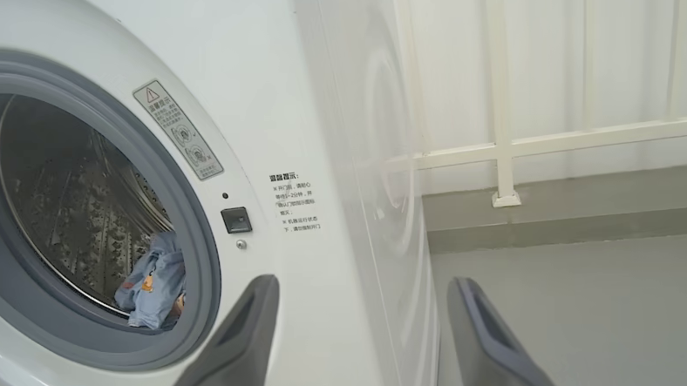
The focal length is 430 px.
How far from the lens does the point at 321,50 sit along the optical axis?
289 millimetres

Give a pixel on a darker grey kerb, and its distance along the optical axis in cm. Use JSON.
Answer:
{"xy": [666, 193], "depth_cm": 100.1}

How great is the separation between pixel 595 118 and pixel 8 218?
1.14 meters

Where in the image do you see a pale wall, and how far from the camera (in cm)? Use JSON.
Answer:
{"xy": [666, 10], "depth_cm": 89.7}

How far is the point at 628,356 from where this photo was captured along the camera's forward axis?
66.2cm

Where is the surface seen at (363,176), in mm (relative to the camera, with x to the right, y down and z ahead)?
(16, -14, 361)

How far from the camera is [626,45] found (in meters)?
0.94

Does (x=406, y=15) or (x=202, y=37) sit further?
(x=406, y=15)

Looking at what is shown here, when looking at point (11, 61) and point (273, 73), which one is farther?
point (11, 61)

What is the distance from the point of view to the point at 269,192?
30.8 cm

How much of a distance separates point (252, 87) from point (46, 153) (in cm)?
43.8

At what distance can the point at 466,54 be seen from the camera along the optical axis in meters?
1.01

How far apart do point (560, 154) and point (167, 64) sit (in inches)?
42.26

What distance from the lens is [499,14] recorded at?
0.93m

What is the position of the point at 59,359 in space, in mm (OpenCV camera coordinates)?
(-326, 191, 473)

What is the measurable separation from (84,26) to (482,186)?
3.289ft

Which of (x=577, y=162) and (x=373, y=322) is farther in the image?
(x=577, y=162)

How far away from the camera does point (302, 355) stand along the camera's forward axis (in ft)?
1.18

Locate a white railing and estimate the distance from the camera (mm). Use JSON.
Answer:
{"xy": [494, 54], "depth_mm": 969}

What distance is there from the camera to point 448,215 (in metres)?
1.09
